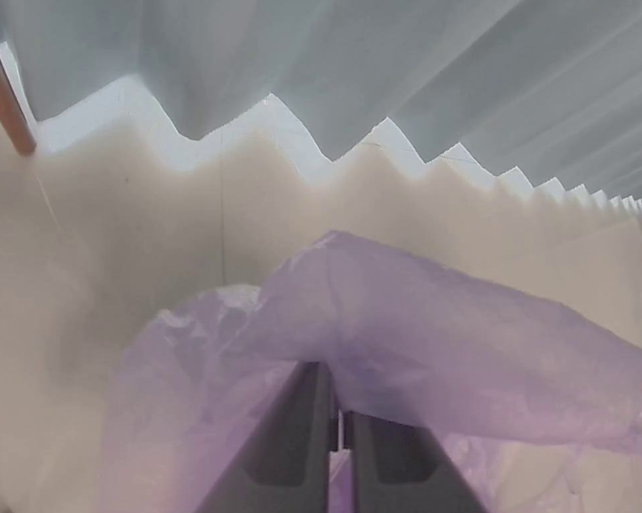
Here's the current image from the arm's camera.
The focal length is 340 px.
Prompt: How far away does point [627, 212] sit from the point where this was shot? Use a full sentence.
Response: From the lens, point [627, 212] is about 118.6 centimeters away.

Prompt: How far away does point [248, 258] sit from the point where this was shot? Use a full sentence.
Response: From the lens, point [248, 258] is about 43.8 centimeters away.

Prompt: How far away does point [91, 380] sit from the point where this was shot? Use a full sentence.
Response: From the lens, point [91, 380] is about 32.6 centimeters away.

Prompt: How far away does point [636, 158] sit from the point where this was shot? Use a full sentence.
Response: From the lens, point [636, 158] is about 72.1 centimeters away.

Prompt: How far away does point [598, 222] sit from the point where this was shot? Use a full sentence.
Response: From the lens, point [598, 222] is about 97.4 centimeters away.

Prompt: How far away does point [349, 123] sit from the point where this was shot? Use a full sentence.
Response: From the lens, point [349, 123] is about 42.9 centimeters away.

